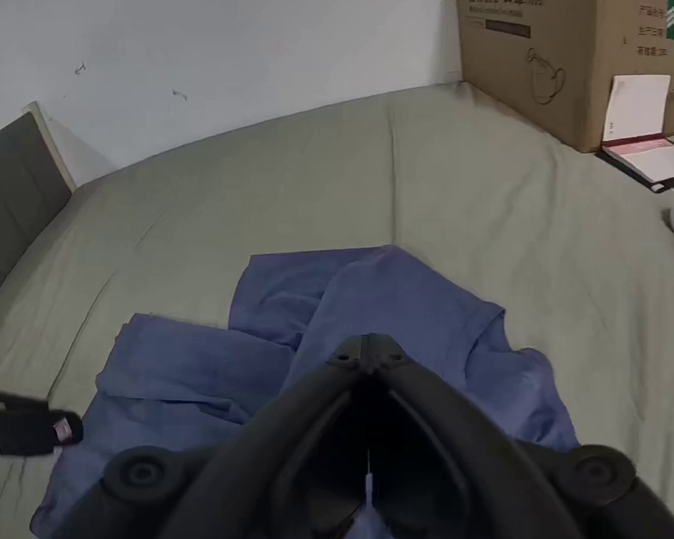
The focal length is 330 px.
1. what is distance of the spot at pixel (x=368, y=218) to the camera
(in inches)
Roughly 18 inches.
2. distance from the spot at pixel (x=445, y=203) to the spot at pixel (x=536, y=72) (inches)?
Roughly 17 inches.
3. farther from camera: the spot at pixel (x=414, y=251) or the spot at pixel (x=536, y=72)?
The spot at pixel (x=536, y=72).
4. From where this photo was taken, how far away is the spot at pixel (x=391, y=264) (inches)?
Roughly 15 inches.
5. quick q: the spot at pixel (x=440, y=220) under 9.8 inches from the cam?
Nope.
